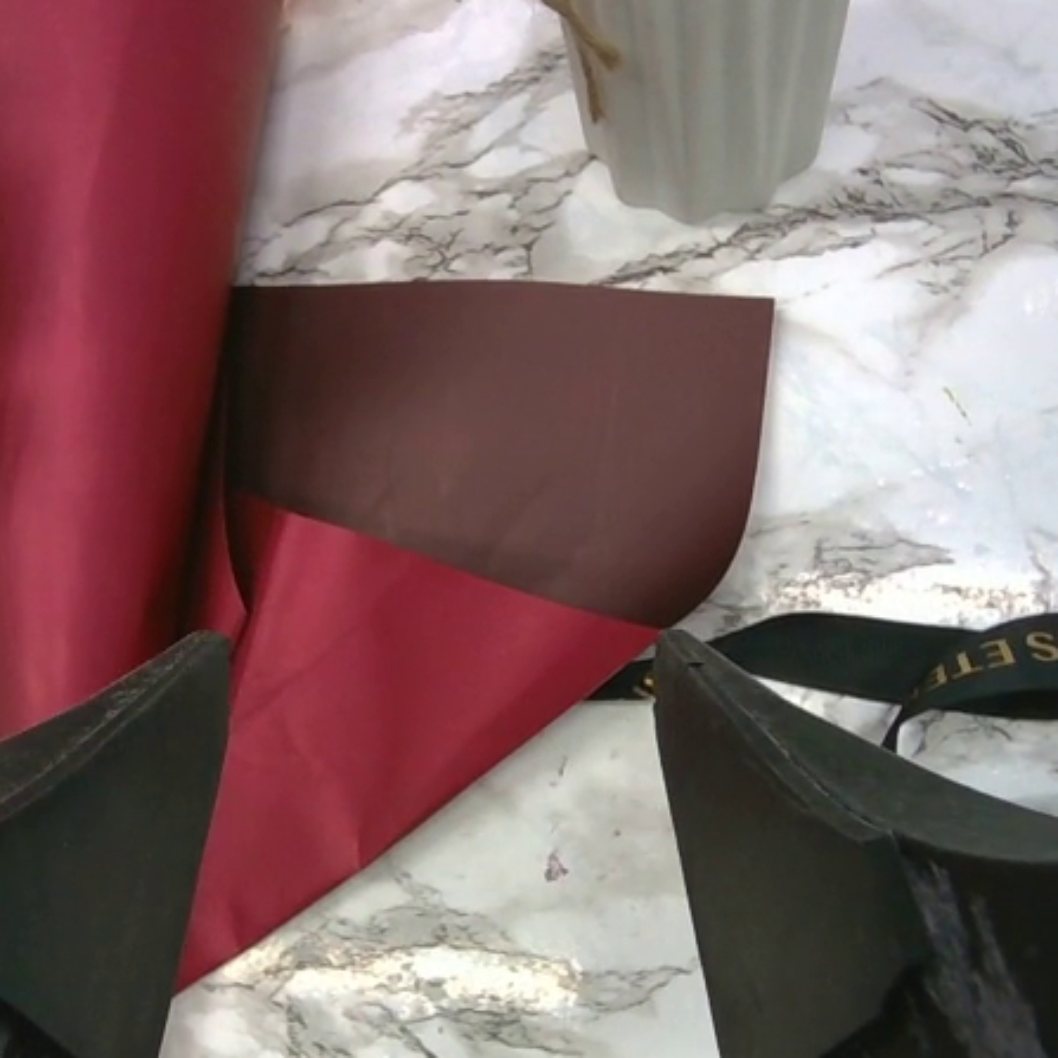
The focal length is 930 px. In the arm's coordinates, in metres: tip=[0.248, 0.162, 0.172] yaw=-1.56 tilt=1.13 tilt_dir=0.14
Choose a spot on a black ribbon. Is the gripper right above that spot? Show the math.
Black ribbon: at (1033, 668)
Where the gripper would land: (566, 701)
Error right in the image ≈ 0.122 m
Error up in the image ≈ 0.005 m
Image right, in the arm's axes = (cos(yaw), sin(yaw)) = (cos(-1.56), sin(-1.56)) = (0.011, -1.000)
Image up, in the arm's axes = (-sin(yaw), cos(yaw)) = (1.000, 0.011)
Move = error right × image right + error up × image up = 0.122 × (0.011, -1.000) + 0.005 × (1.000, 0.011) = (0.006, -0.122) m
Goal = tip + move = (0.248, 0.162) + (0.006, -0.122) = (0.254, 0.040) m
Distance to move = √(0.006² + (-0.122)²) = 0.122 m
Lined up (within 0.02 m)? 0.122 ≥ 0.02, so no
